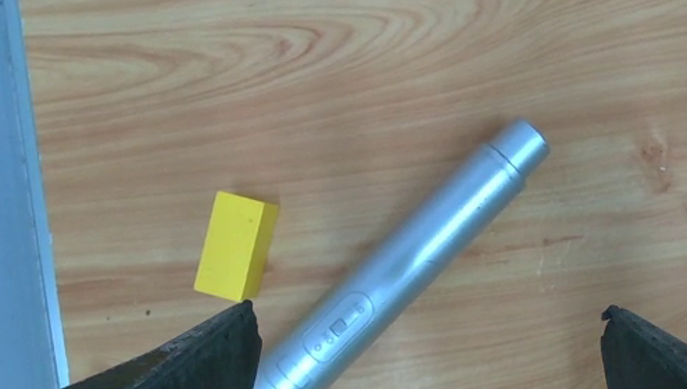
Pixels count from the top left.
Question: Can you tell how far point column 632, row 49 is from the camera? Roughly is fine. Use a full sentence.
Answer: From the lens, point column 632, row 49 is about 29 cm away.

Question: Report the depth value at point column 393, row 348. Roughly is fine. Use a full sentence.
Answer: In this image, the depth of point column 393, row 348 is roughly 31 cm.

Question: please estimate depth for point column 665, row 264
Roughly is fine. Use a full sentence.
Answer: Point column 665, row 264 has a depth from the camera of 28 cm.

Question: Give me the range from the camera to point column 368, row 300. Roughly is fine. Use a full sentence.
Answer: Judging by eye, point column 368, row 300 is 28 cm from the camera.

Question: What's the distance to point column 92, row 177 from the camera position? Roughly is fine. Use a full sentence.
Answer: From the lens, point column 92, row 177 is about 34 cm away.

